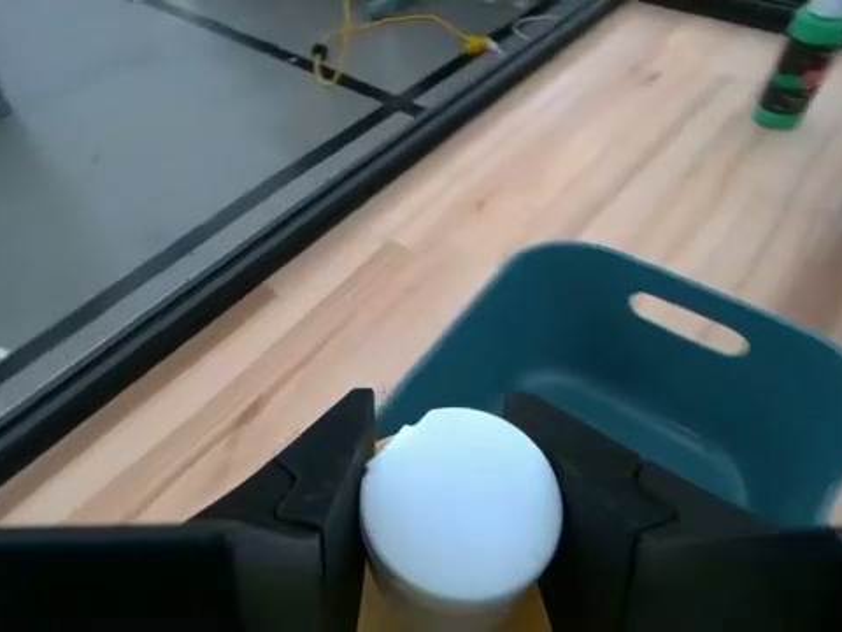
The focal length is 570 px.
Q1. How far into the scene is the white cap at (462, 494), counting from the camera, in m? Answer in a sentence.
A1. The white cap at (462, 494) lies at roughly 0.07 m from the camera.

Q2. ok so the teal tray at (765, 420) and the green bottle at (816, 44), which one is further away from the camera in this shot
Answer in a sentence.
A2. Between the green bottle at (816, 44) and the teal tray at (765, 420), the one that lies farther from the camera is the green bottle.

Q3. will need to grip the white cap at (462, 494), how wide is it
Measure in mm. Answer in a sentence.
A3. The span of the white cap at (462, 494) from edge to edge is 25 mm.

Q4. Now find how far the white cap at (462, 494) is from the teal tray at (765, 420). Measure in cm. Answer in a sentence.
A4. The teal tray at (765, 420) and the white cap at (462, 494) are 21 cm apart.

